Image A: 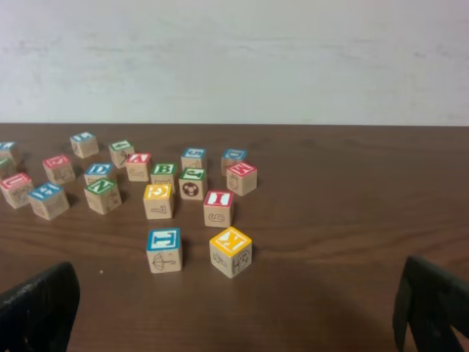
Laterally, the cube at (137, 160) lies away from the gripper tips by 138 mm left.
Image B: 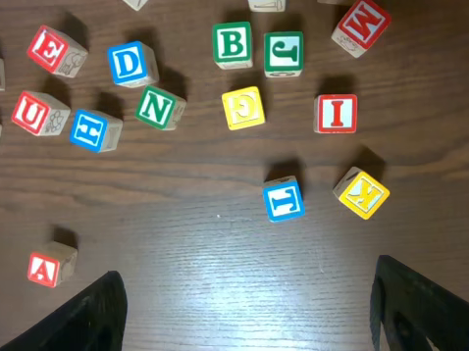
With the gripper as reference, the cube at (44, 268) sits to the left.
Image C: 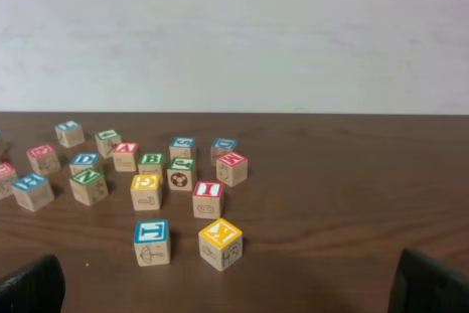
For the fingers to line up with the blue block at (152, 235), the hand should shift 68 mm left.
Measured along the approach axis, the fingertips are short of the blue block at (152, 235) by 177 mm.
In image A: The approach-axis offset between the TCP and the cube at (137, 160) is 338 mm.
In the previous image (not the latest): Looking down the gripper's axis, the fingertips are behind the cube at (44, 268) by 164 mm.
